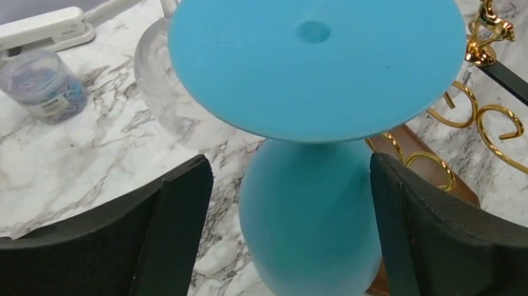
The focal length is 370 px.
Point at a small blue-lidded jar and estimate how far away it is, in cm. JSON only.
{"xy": [36, 79], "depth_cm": 36.7}
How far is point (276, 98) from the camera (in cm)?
8.1
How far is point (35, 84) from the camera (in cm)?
36.5
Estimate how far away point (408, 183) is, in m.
0.11
